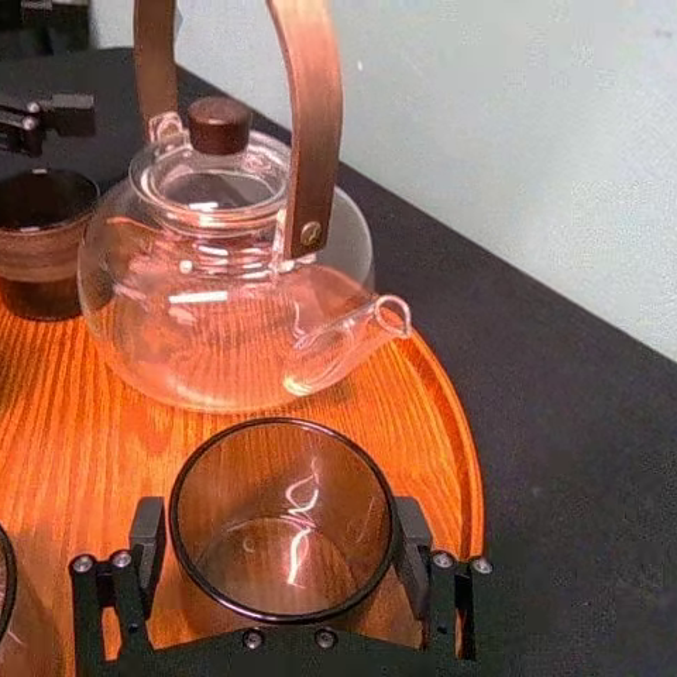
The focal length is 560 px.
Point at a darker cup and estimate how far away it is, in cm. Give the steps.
Pixel: (55, 203)
Edge pixels: (14, 313), (37, 170)
Span in pixels = √((37 - 14)² + (313 - 170)²) = 145 px
True span ≈ 8.5 cm
Distance from the camera = focal length × true span / span in pixels = 560 × 8.5 / 145 = 32.8 cm
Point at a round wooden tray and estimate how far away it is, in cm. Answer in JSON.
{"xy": [72, 444], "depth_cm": 25.0}
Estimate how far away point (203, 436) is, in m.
0.254
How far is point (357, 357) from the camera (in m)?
0.216
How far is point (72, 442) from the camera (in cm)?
25.2
